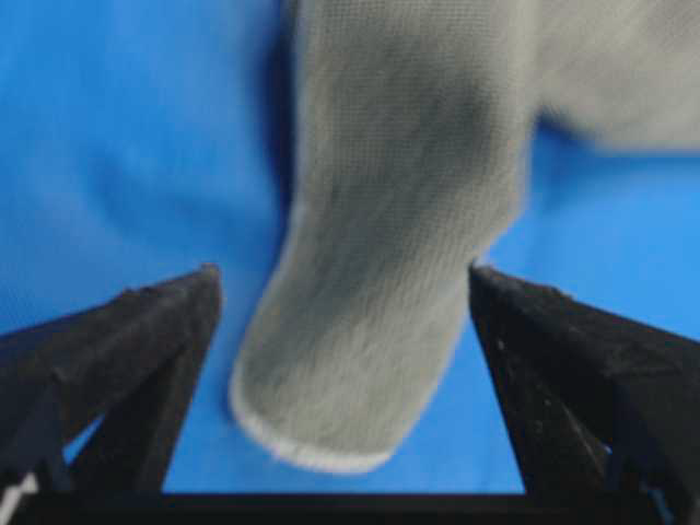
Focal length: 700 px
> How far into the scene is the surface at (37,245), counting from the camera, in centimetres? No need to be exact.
22 centimetres
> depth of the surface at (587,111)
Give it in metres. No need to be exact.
0.27 metres
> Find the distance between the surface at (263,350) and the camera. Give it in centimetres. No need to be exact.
23 centimetres
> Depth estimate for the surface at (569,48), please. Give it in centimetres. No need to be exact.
26 centimetres
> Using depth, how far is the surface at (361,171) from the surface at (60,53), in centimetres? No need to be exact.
11 centimetres
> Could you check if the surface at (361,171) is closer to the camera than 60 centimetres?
yep
